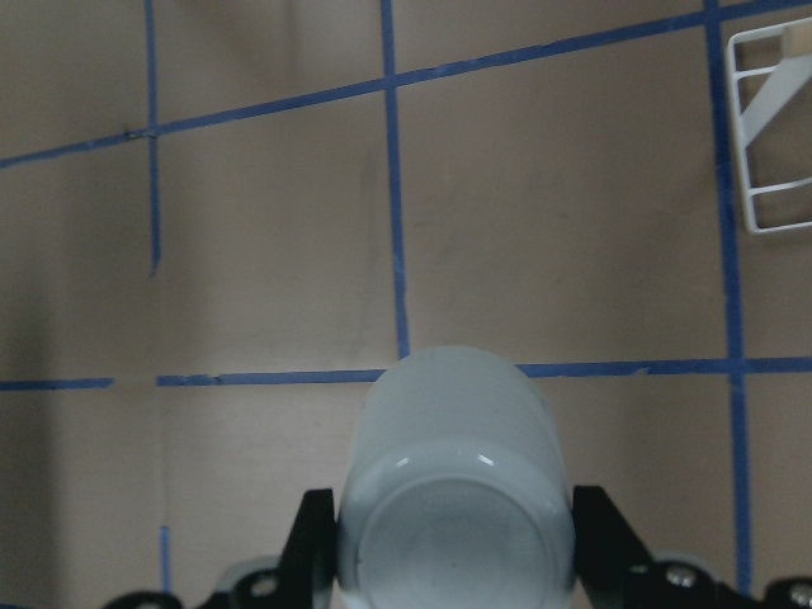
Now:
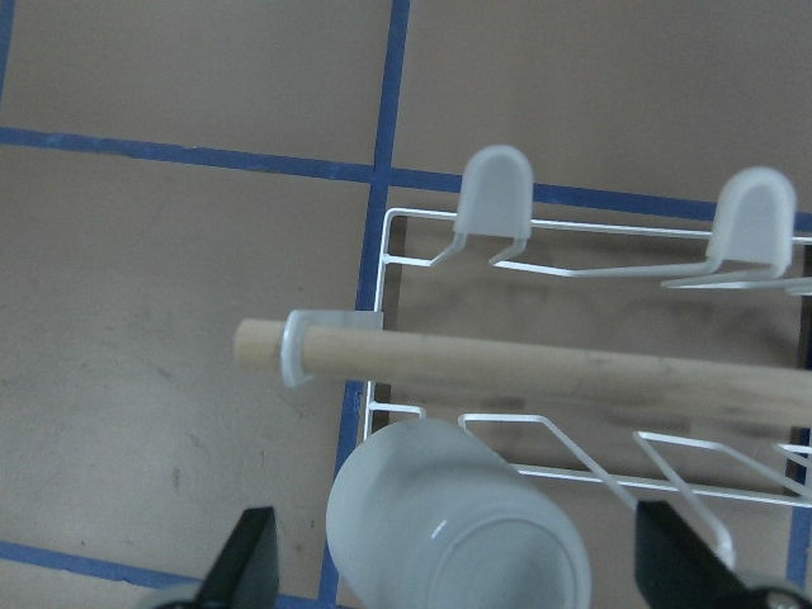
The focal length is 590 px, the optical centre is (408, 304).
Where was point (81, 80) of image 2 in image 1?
[452, 22]
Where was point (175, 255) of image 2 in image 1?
[553, 126]
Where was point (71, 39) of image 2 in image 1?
out of view
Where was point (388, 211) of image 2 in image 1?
[729, 39]
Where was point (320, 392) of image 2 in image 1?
[697, 197]
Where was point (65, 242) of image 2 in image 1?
[465, 141]
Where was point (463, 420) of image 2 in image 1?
out of view
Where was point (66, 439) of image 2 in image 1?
[496, 282]
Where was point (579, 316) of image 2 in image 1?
out of view
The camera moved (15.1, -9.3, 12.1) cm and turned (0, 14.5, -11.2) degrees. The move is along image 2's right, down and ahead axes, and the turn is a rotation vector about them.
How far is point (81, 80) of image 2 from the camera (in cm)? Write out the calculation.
Match in image 1: (452, 22)
Lens distortion: small
With the camera's turn undone = (452, 22) rotated by (0, -14.5, 11.2) degrees = (357, 21)
Parallax in x = 357 - 81 = 276 px
Pixels from centre = 357 - 408 = -51 px
Depth = (focal length · move right - pixels from centre · move ahead) / parallax = (590 · 15.1 - (-51) · 12.1) / 276 = (8909 - (-617.1)) / 276 = 9526.1 / 276 = 34.5 cm
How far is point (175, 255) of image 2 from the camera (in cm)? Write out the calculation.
Match in image 1: (553, 126)
Lens distortion: small
With the camera's turn undone = (553, 126) rotated by (0, -14.5, 11.2) degrees = (432, 148)
Parallax in x = 432 - 175 = 257 px
Pixels from centre = 432 - 408 = 24 px
Depth = (focal length · move right - pixels from centre · move ahead) / parallax = (590 · 15.1 - 24 · 12.1) / 257 = (8909 - 290.4) / 257 = 8618.6 / 257 = 33.5 cm
